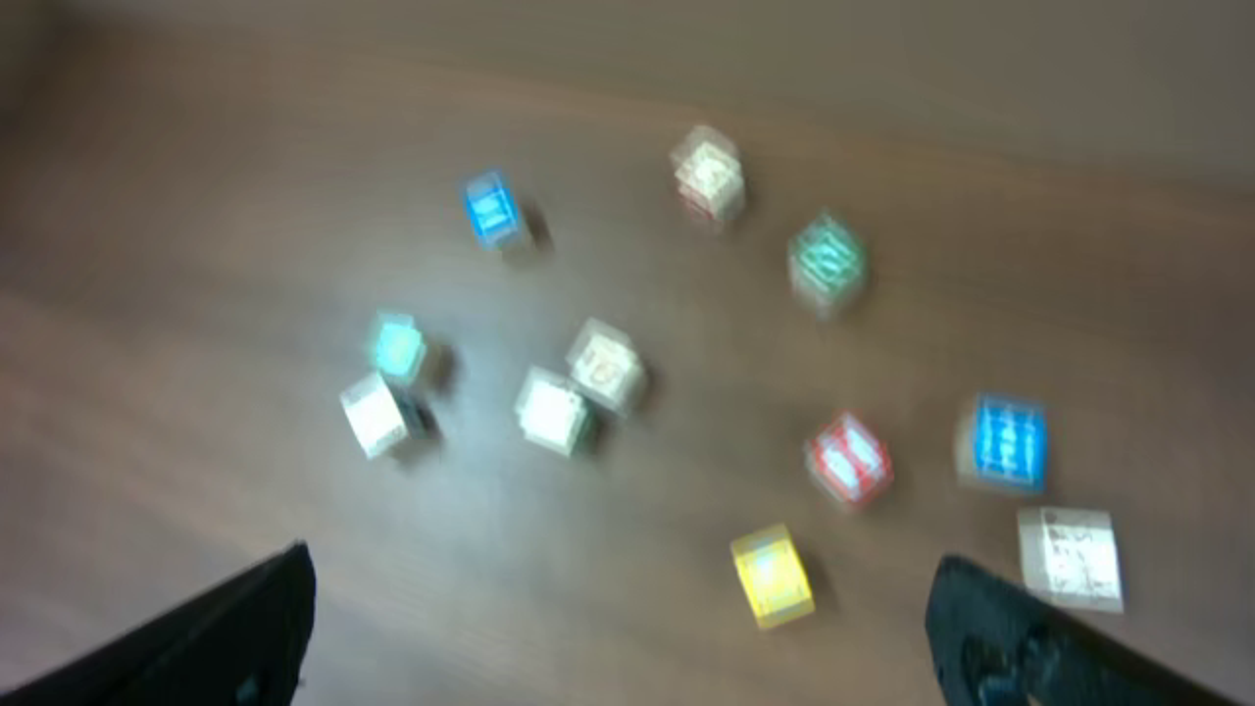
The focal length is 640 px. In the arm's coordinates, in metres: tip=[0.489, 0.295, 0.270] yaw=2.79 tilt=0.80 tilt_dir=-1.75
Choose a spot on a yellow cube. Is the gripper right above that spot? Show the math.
Yellow cube: at (769, 565)
Going straight down, the gripper lands at: (709, 588)
Error right in the image ≈ 0.032 m
Error up in the image ≈ 0.012 m
Image right, in the arm's axes = (cos(yaw), sin(yaw)) = (cos(2.79), sin(2.79)) = (-0.939, 0.344)
Image up, in the arm's axes = (-sin(yaw), cos(yaw)) = (-0.344, -0.939)
Move = error right * image right + error up * image up = 0.032 * (-0.939, 0.344) + 0.012 * (-0.344, -0.939) = (-0.034, 0.000) m
New position = tip + move = (0.489, 0.295) + (-0.034, 0.000) = (0.455, 0.295) m
Distance to move = sqrt((-0.034)^2 + 0.000^2) = 0.034 m
Lined up (within 0.02 m)? 0.034 >= 0.02, so no
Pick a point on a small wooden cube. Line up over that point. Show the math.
Small wooden cube: at (1069, 559)
Going straight down, the gripper lands at: (709, 588)
Error right in the image ≈ 0.170 m
Error up in the image ≈ 0.013 m
Image right, in the arm's axes = (cos(yaw), sin(yaw)) = (cos(2.79), sin(2.79)) = (-0.939, 0.344)
Image up, in the arm's axes = (-sin(yaw), cos(yaw)) = (-0.344, -0.939)
Move = error right * image right + error up * image up = 0.170 * (-0.939, 0.344) + 0.013 * (-0.344, -0.939) = (-0.164, 0.046) m
New position = tip + move = (0.489, 0.295) + (-0.164, 0.046) = (0.325, 0.341) m
Distance to move = sqrt((-0.164)^2 + 0.046^2) = 0.170 m
Lined up already (within 0.02 m)? 0.170 >= 0.02, so no
